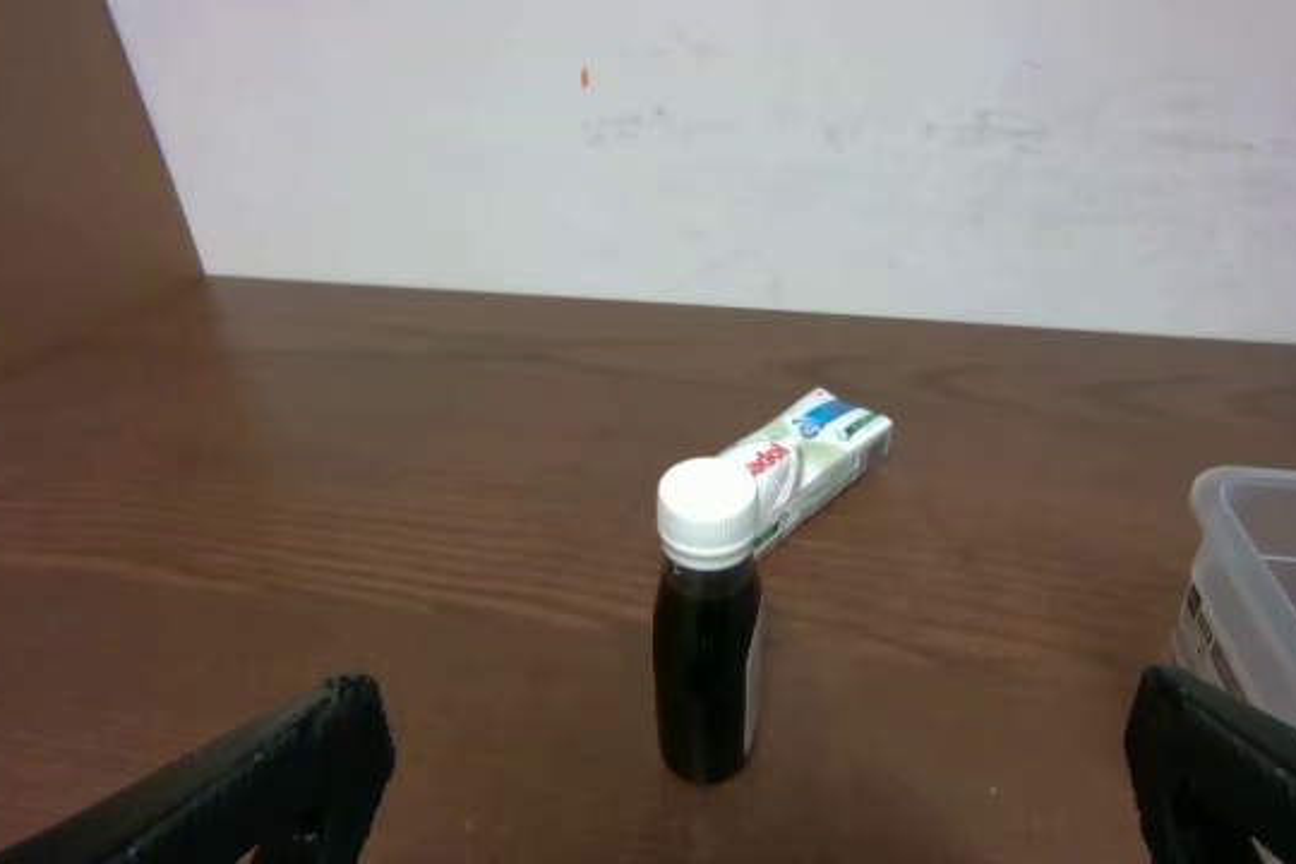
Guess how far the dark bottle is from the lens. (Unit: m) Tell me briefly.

0.234 m, roughly.

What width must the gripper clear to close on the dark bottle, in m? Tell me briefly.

0.034 m

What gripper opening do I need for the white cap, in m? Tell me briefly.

roughly 0.029 m

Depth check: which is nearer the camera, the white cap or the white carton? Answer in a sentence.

That's the white cap.

